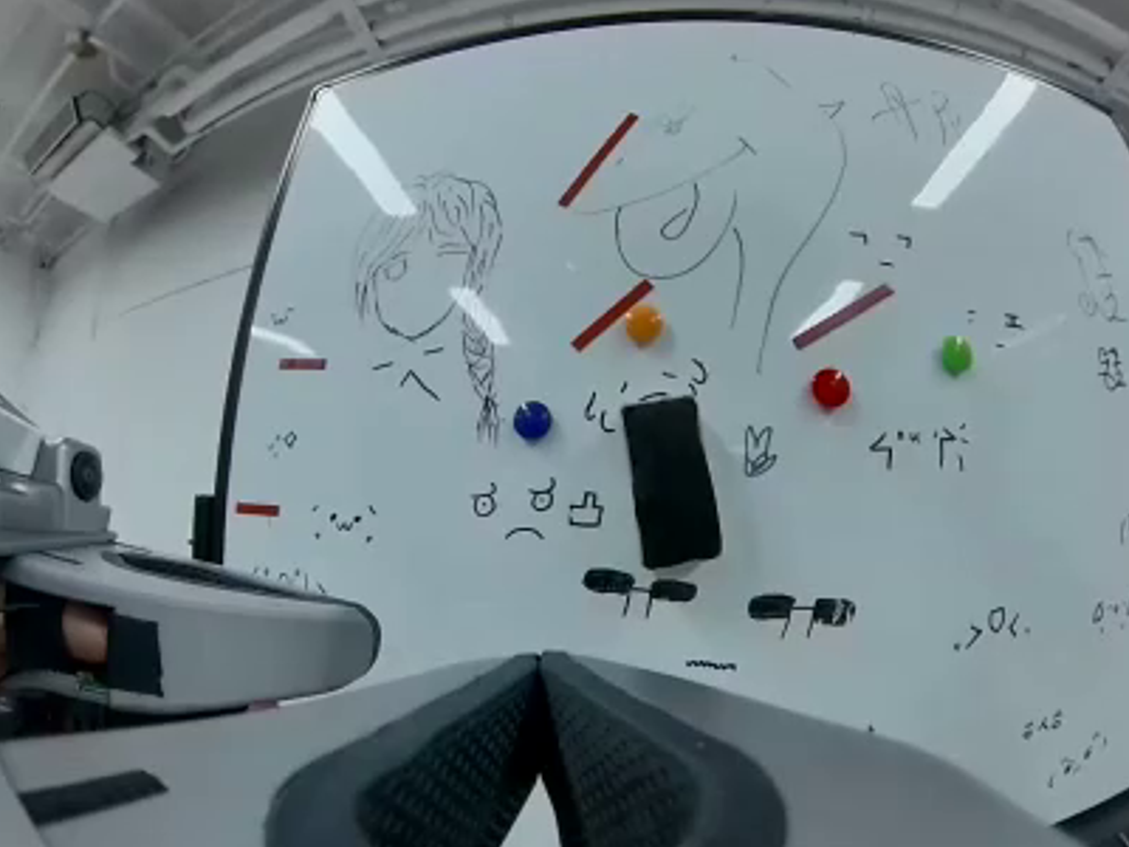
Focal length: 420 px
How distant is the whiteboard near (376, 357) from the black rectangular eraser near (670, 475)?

11 inches

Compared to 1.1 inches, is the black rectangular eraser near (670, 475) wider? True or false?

True

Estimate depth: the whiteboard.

15 inches

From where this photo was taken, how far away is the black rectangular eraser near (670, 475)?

11 inches

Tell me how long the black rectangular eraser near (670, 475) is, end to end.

4 inches

